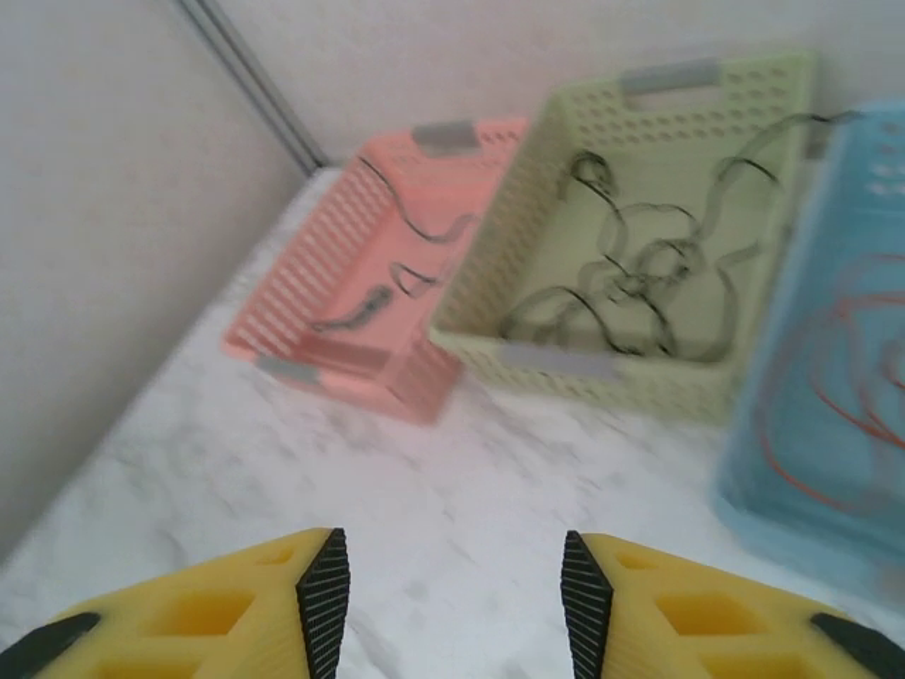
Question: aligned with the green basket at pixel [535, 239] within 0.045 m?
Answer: No

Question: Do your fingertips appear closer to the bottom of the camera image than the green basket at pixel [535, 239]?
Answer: Yes

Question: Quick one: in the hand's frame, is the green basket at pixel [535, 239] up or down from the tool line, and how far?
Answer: Down: 6.5 cm

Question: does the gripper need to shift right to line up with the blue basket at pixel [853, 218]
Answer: Yes

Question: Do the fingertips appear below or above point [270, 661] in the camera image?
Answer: Above

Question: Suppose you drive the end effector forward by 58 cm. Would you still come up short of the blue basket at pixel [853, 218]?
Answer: No

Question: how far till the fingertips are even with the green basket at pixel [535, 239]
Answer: 43.3 cm

